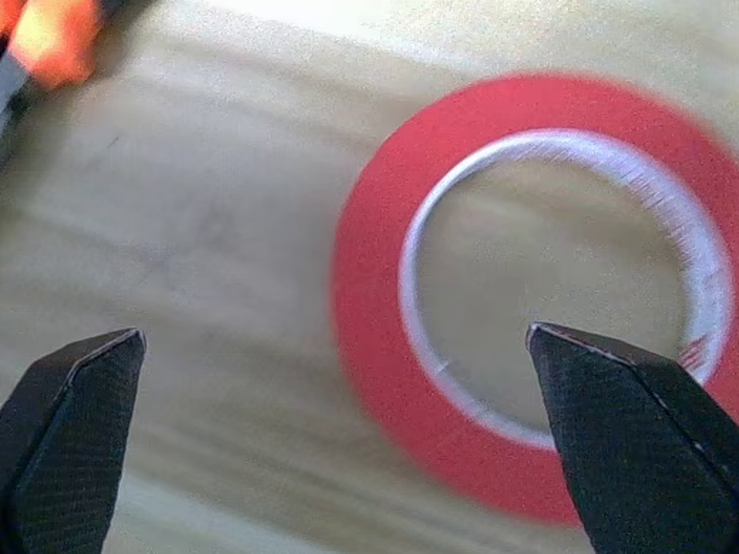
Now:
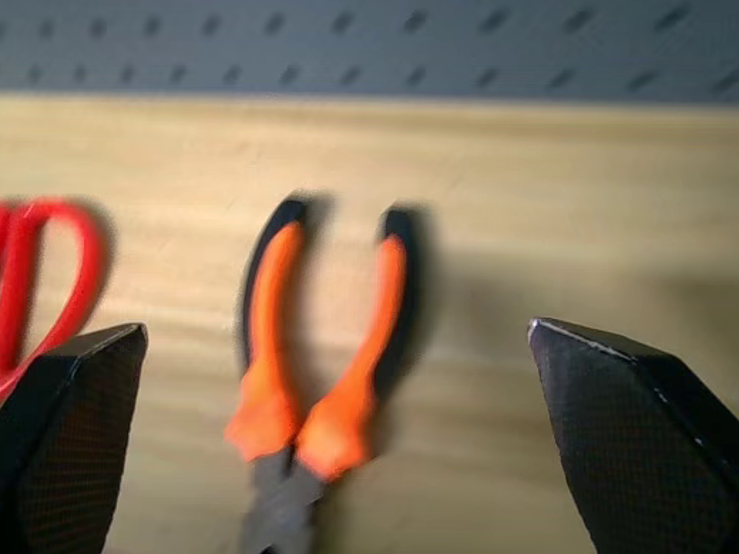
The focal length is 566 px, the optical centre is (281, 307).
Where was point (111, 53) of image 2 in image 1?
out of view
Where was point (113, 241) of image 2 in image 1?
out of view
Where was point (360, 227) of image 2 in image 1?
out of view
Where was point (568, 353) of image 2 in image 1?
on the gripper
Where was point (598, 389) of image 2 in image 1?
on the gripper
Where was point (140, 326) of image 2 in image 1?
on the gripper
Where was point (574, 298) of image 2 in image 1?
out of view
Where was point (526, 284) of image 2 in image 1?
out of view
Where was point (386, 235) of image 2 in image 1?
out of view
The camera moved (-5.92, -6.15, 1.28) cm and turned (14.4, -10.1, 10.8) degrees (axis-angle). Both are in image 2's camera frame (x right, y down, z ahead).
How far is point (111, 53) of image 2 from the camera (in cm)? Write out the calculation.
In image 1: out of view, so can't triangulate
Depth: about 23.4 cm
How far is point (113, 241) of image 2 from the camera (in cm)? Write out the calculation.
In image 1: out of view, so can't triangulate
Depth: about 22.4 cm
